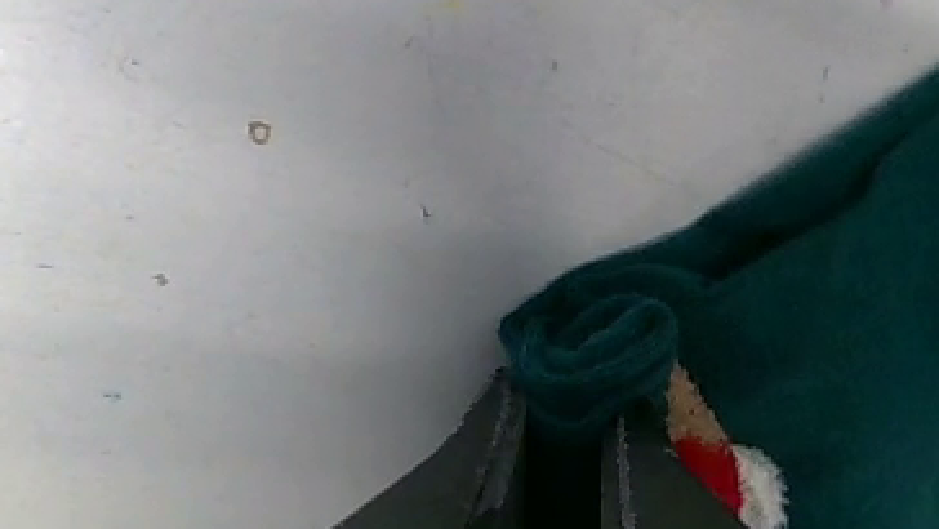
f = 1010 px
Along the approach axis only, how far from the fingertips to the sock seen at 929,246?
0.035 m more.
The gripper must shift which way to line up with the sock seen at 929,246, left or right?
Hmm, right.
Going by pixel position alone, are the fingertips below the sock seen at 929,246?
Yes.
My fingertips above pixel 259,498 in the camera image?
Yes.
